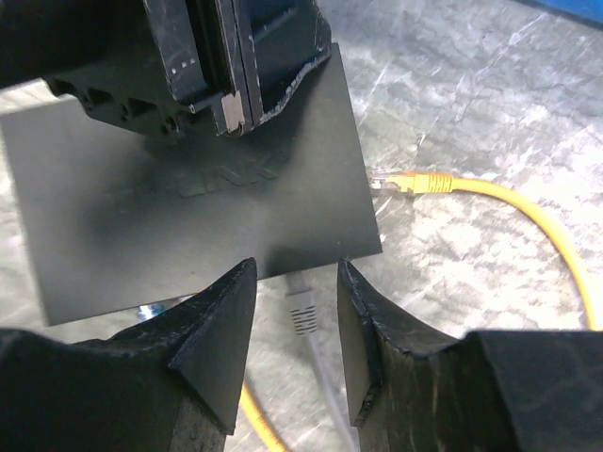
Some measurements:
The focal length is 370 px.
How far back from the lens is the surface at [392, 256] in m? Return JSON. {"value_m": 0.197}
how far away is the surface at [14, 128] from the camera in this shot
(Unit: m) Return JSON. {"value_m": 0.166}
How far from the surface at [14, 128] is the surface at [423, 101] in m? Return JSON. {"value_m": 0.197}
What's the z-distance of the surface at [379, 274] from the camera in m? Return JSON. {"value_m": 0.197}
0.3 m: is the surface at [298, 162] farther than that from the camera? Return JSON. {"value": false}
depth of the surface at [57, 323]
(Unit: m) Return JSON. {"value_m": 0.170}
